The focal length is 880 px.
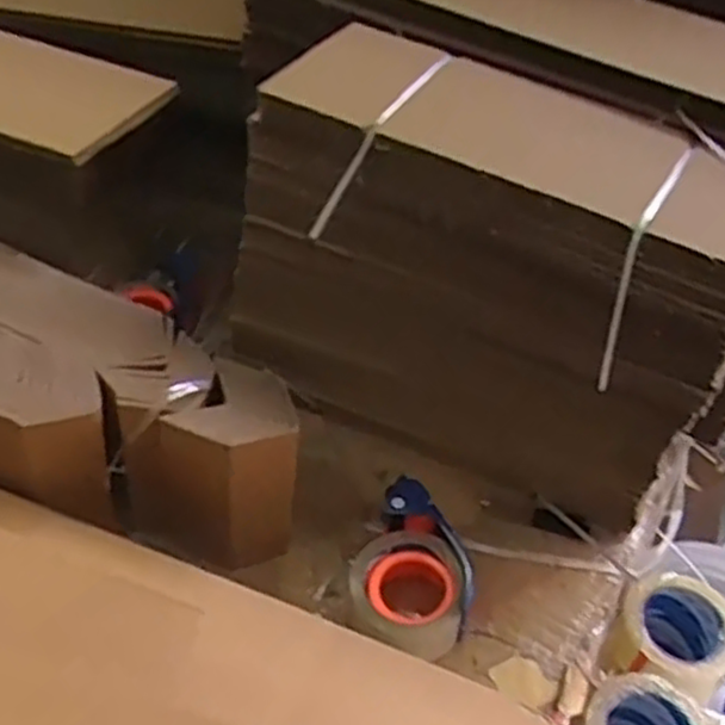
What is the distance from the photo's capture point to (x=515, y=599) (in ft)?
2.68

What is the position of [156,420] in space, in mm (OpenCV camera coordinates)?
(-164, 46, 708)

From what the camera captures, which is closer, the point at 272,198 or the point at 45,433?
the point at 45,433

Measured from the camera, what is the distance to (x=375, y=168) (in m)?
0.73

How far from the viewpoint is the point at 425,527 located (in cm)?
80.1

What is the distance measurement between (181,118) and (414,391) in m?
0.40

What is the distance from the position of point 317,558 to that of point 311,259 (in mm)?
281

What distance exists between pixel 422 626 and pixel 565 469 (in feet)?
0.81

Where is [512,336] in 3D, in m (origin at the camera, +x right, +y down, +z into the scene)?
(0.134, -0.023, 0.783)

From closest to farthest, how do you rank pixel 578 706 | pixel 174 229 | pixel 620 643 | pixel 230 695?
pixel 230 695, pixel 578 706, pixel 620 643, pixel 174 229

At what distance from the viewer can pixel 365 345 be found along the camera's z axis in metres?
0.87

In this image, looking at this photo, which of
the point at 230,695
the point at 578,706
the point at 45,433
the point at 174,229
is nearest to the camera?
the point at 230,695

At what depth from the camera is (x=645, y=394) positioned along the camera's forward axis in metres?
0.79

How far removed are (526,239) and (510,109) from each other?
15.7 centimetres

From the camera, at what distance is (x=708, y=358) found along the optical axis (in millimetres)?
727

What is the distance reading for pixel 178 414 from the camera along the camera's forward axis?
2.334 ft

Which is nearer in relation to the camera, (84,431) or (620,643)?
(84,431)

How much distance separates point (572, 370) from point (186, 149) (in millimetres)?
503

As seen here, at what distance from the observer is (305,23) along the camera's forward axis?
0.87m

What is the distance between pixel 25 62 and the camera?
92.8 cm

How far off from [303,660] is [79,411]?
0.871 ft

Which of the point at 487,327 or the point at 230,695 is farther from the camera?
the point at 487,327

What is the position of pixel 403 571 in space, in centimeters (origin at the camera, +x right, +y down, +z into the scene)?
(3.7, 18.8, 78.5)
